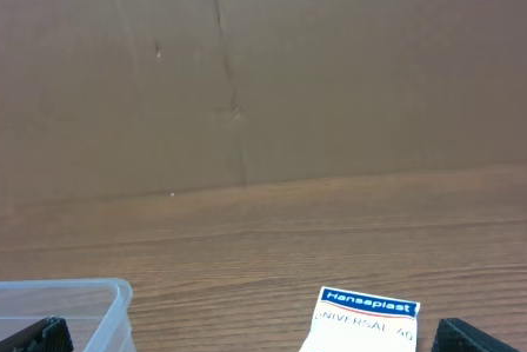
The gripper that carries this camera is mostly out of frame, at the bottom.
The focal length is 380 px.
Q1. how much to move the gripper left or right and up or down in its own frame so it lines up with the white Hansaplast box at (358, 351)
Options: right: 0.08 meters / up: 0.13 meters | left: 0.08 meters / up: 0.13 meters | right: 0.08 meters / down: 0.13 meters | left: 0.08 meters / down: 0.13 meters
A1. right: 0.08 meters / down: 0.13 meters

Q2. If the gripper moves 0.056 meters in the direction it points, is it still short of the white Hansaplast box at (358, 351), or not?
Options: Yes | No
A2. Yes

